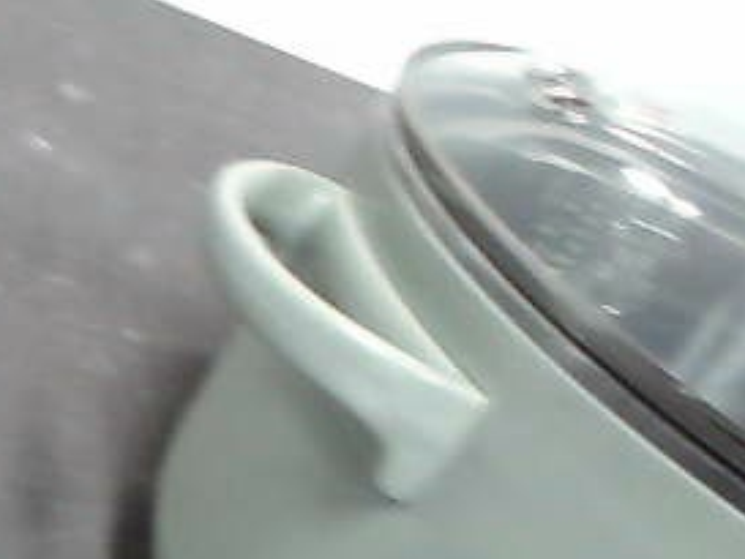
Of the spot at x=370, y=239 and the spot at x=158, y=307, the spot at x=158, y=307 is lower.
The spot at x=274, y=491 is 8 centimeters above the table.
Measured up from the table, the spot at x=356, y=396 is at 12 centimeters.
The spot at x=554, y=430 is 13 centimeters above the table.
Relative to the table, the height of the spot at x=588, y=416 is 13 centimeters.
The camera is 21 centimeters above the table.
